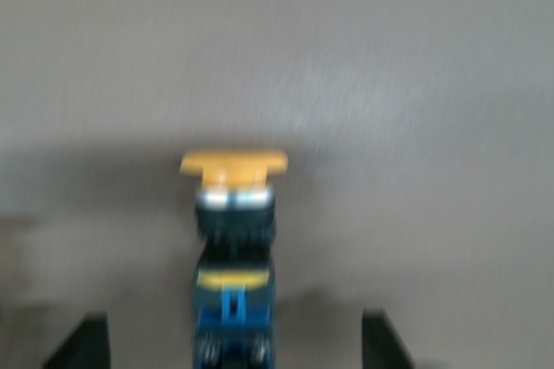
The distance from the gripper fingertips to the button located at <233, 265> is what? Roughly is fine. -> Approx. 3cm.
